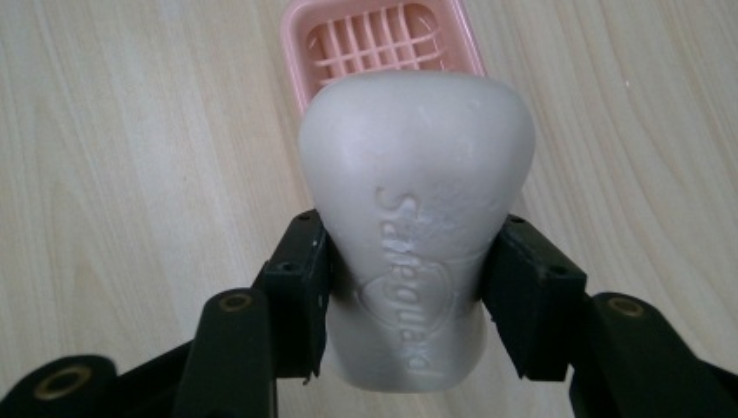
Q: In this image, which is closer: the pink soap dish at x=383, y=40 or the spot at x=531, y=284? Tell me briefly.
A: The spot at x=531, y=284, it seems.
Q: Quick sanity check: the spot at x=209, y=176 more than 11 centimetres out from the camera?
A: yes
Q: Check whether the distance from the camera to the spot at x=564, y=246 exceeds 45 centimetres.
A: no
Q: Checking: how far is the spot at x=495, y=54 from my camera right now? Tell me briefly.
A: Maybe 20.4 centimetres.
Q: What's the distance to the spot at x=441, y=150 from the camera position? Answer in a sentence.
A: It's 6.9 centimetres away.
Q: Report the depth value at the spot at x=185, y=28. Tell me briefly.
A: Somewhere near 19.9 centimetres.
Q: What's the distance from my viewpoint to the spot at x=117, y=337? Tell me briefly.
A: Looks like 18.2 centimetres.
